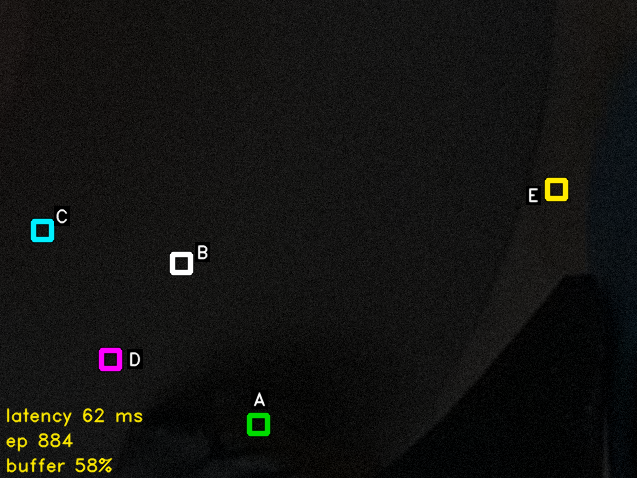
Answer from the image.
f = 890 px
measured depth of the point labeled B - 21 cm
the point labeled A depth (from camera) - 20 cm
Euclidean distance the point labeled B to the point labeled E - 9 cm
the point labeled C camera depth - 22 cm
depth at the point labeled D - 22 cm
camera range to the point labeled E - 19 cm
